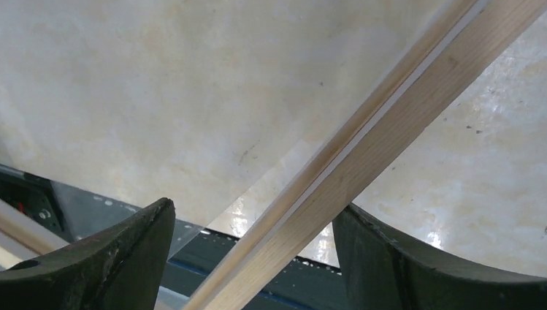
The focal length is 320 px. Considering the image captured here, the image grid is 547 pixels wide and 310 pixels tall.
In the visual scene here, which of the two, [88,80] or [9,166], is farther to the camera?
[9,166]

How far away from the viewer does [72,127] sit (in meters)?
0.308

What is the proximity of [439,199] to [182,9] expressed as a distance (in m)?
0.208

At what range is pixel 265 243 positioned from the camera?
0.144 m

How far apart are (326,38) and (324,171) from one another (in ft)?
0.298

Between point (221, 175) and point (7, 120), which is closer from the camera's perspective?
point (221, 175)

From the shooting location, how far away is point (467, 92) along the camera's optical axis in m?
0.171

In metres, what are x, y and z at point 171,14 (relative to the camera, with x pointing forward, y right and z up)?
(0.209, -0.069, 0.094)

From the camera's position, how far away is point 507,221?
7.72 inches

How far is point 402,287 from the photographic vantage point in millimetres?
77

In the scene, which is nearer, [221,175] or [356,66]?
[356,66]

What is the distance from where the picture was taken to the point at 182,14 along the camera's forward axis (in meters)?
0.207

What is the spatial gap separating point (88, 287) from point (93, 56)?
0.781 feet

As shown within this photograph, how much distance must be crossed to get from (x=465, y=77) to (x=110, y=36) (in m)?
0.238

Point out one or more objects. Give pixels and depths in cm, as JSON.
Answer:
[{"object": "tabletop", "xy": [505, 149], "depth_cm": 17.7}]

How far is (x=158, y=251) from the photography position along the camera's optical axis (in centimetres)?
12.2

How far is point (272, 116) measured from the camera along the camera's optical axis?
0.220 metres

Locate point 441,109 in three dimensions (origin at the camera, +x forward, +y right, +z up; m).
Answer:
(0.112, 0.059, 0.016)
